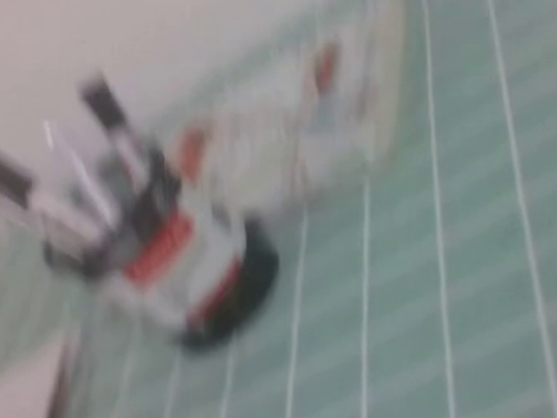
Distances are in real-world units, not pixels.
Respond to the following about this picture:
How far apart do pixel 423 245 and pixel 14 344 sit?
43.9 centimetres

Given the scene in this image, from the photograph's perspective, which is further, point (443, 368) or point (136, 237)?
point (136, 237)

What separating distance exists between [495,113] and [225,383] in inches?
8.41

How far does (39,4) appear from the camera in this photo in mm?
910

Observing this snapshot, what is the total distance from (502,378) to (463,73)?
247 mm

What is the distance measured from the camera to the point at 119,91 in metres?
0.965

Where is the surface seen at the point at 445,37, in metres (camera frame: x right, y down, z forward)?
(0.108, -0.111, 0.655)

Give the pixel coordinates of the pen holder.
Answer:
[188,269]

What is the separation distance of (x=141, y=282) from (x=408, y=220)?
15.3 centimetres

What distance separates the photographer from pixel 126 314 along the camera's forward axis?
72.5cm

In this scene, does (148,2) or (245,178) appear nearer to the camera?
(245,178)

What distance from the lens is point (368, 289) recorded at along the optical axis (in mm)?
531

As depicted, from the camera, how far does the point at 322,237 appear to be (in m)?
0.600

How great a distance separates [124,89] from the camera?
962 mm

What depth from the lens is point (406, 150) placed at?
1.958 feet

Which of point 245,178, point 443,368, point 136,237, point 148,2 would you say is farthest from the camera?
point 148,2

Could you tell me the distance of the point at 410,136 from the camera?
1.982 feet

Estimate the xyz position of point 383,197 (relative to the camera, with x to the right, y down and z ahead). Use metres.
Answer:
(0.060, -0.007, 0.581)
